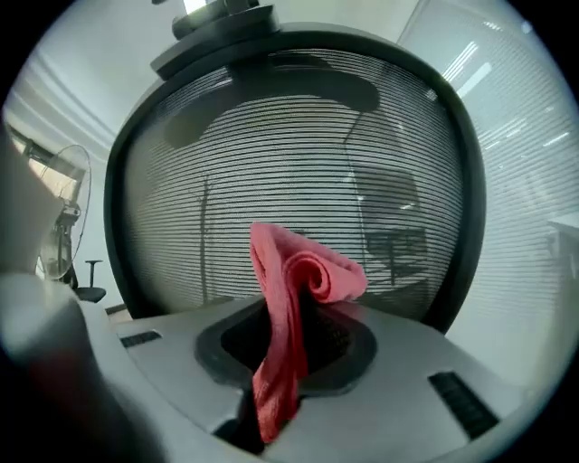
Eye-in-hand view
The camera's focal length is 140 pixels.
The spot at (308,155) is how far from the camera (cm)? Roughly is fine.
Approximately 159 centimeters.
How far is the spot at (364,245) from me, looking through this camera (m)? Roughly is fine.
Around 1.46 meters.
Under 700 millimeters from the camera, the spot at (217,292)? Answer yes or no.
No.
